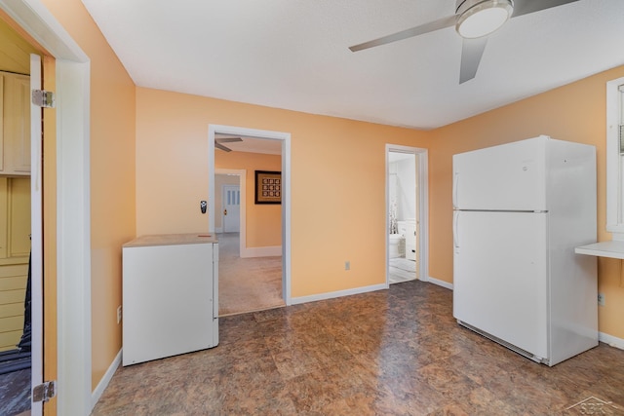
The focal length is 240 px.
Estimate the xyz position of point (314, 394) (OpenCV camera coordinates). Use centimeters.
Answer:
(2, 120, 158)

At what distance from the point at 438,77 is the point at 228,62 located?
1890mm

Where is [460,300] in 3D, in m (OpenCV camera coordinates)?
(1.50, 0.93, 2.46)

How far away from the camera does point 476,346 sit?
2.13 meters

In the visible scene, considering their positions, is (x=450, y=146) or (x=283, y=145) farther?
(x=450, y=146)

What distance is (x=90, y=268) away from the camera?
4.70ft

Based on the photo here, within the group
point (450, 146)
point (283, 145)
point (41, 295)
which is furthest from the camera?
point (450, 146)

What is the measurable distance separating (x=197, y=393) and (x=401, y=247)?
191 inches

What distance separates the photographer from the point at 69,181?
1341 mm

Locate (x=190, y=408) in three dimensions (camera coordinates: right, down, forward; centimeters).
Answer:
(-73, 120, 146)

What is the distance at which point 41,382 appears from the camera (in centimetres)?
128

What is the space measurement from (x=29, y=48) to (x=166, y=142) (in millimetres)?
1030

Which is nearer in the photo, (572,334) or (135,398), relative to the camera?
(135,398)

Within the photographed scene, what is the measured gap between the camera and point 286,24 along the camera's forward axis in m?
1.61

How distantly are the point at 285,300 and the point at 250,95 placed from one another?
7.96ft

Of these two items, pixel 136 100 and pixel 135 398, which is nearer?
pixel 135 398

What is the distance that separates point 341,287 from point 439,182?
7.27 ft

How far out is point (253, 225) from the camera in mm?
5863

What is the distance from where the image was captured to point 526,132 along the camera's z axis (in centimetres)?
276

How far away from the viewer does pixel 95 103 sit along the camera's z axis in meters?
1.54

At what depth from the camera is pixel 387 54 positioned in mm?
1919

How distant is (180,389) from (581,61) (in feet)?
13.0

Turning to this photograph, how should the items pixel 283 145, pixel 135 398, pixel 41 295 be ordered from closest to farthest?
pixel 41 295, pixel 135 398, pixel 283 145
